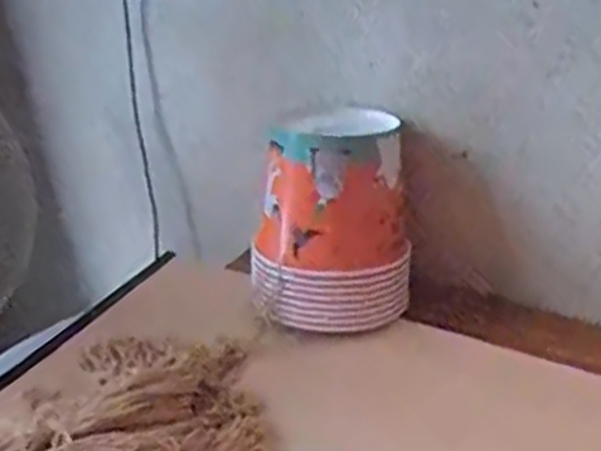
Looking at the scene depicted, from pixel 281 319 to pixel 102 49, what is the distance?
455 millimetres

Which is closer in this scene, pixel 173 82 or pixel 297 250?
pixel 297 250

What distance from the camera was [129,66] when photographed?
1.064 m

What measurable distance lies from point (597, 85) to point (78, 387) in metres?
0.573

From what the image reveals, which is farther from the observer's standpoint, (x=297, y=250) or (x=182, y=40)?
(x=182, y=40)

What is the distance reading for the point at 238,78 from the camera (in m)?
1.097

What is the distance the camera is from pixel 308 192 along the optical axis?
78.7cm

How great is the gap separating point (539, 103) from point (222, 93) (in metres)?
0.445

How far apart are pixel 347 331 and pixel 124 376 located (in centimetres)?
22.0

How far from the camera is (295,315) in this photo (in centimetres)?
80.0

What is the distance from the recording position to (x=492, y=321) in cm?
77.9

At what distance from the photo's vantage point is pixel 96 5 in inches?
40.64

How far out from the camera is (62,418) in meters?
0.672

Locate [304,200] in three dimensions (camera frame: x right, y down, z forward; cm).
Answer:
(0.4, -2.3, 79.1)

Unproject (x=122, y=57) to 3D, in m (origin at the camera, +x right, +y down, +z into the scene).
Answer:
(-0.224, -0.212, 1.056)

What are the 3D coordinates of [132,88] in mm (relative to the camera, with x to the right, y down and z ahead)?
(-217, -177, 1087)

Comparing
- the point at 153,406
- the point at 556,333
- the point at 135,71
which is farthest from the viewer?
the point at 135,71

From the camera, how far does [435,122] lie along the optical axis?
849 millimetres

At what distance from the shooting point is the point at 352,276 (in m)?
0.801

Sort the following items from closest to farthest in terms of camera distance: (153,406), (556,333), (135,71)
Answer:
(153,406) < (556,333) < (135,71)

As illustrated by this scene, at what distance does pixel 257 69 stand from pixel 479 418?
55.0cm

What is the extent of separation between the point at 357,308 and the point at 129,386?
0.758 feet

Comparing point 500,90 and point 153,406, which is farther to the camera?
point 500,90
